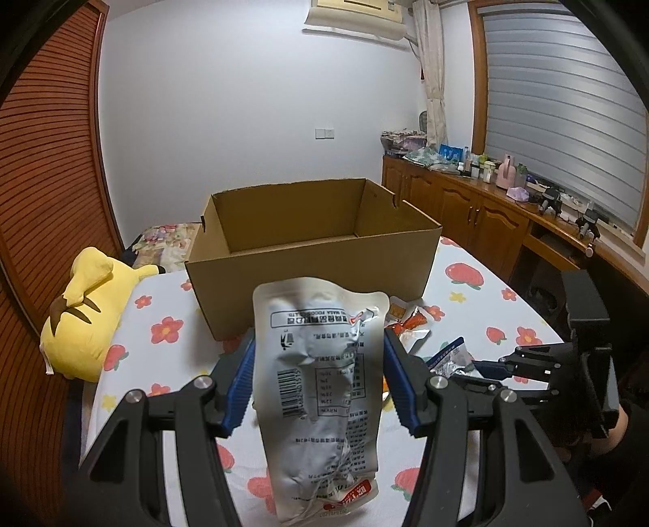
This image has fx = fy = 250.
<question>Point column 465, row 285 — depth (meters)? Answer in JSON.</question>
<answer>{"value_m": 0.385}</answer>
<question>Point column 497, row 311 — depth (meters)? Answer in JSON.</question>
<answer>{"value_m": 0.327}</answer>
<question>Point column 383, row 143 — depth (meters)? Answer in JSON.</question>
<answer>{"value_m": 2.082}</answer>
<question>Point column 317, row 352 — depth (meters)? Answer in JSON.</question>
<answer>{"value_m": 0.096}</answer>
